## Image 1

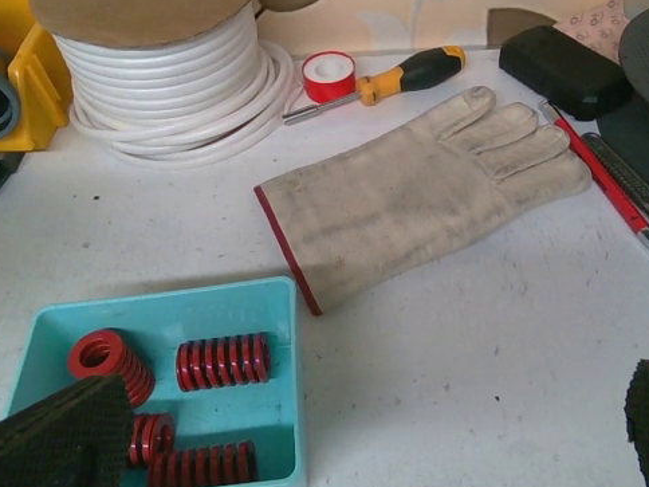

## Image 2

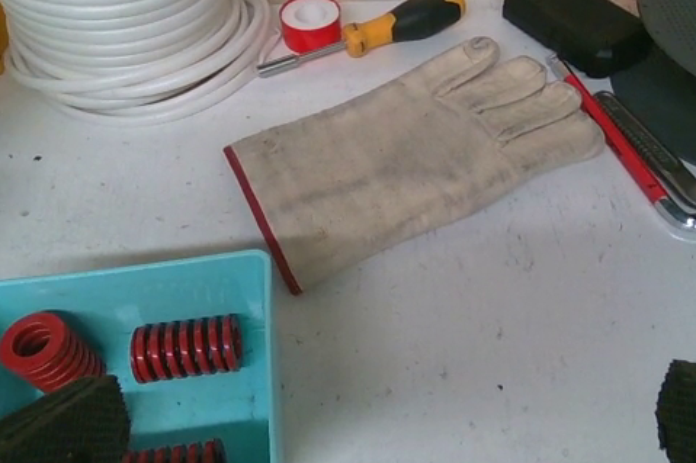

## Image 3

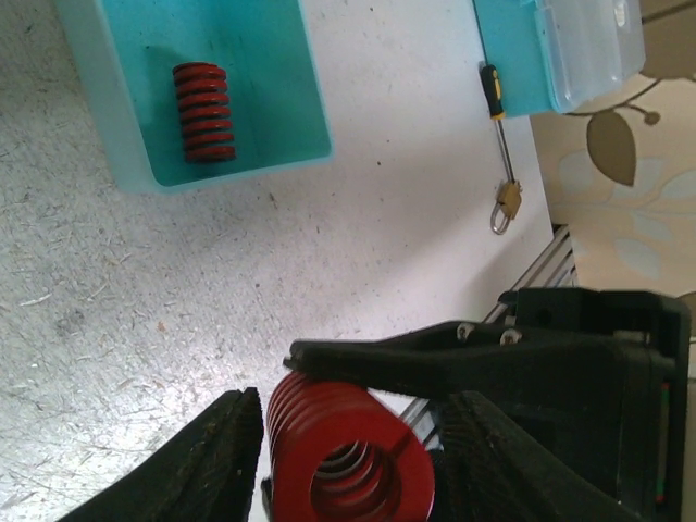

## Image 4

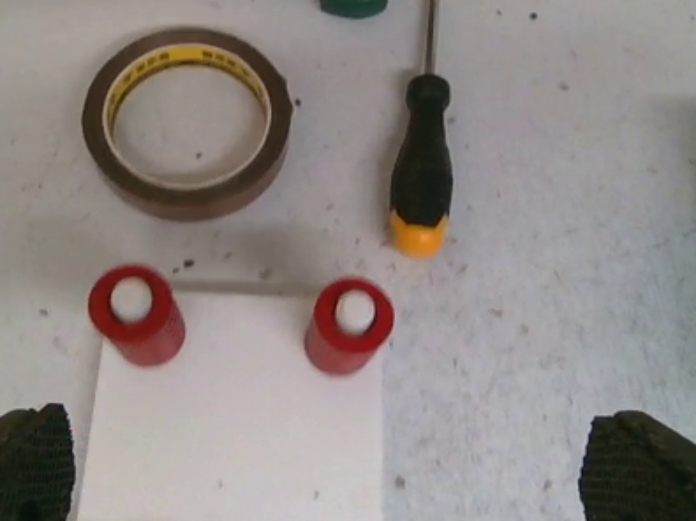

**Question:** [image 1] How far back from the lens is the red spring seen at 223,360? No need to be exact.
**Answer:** Around 304 millimetres.

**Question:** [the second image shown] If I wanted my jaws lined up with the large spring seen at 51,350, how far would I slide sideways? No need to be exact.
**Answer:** 153 millimetres to the left.

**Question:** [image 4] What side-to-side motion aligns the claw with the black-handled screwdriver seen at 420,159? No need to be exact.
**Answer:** 38 millimetres to the right.

